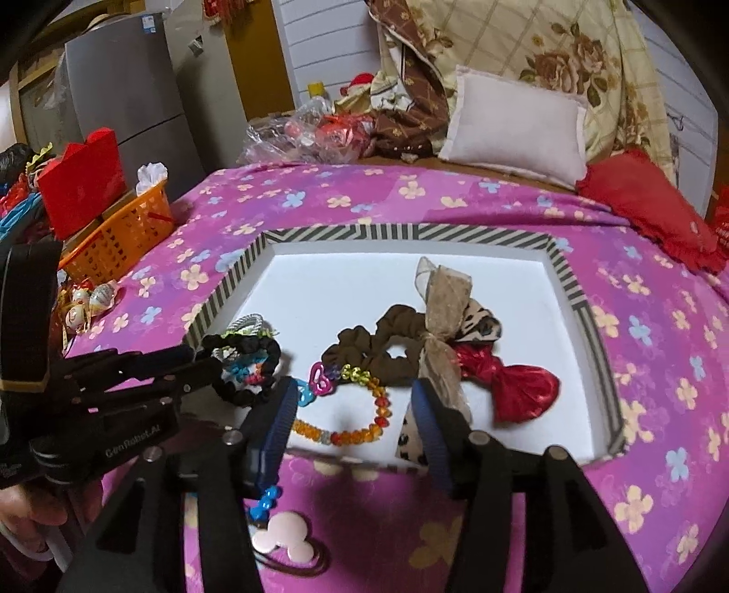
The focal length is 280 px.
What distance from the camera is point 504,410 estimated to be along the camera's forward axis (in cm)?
13.6

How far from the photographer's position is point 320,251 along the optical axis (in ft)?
1.03

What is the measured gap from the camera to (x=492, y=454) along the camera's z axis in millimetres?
66

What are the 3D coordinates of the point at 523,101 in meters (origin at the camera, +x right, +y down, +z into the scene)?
(0.473, -0.578, 0.488)

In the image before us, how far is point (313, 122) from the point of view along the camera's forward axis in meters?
0.75

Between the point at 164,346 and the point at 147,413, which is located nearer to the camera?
the point at 147,413

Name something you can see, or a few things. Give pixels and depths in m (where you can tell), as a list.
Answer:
- gauze bow (446, 304): 0.168 m
- colourful bead bracelet (351, 406)
- orange basket (118, 232): 0.390 m
- black scrunchie (248, 364): 0.209 m
- red bow (514, 383): 0.146 m
- pink mouse-shaped hair tie (285, 539)

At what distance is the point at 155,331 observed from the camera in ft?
0.92

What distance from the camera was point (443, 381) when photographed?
133 millimetres

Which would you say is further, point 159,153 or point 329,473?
point 159,153

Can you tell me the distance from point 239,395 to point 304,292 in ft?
0.41

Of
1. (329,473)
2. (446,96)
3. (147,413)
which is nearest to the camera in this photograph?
(147,413)

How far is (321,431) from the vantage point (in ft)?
0.56

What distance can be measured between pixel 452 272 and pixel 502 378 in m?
0.08

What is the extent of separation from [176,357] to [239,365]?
0.05 m

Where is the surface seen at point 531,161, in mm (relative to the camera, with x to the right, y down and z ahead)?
(437, -366, 502)

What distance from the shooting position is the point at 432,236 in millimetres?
271

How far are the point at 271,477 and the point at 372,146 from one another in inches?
33.05
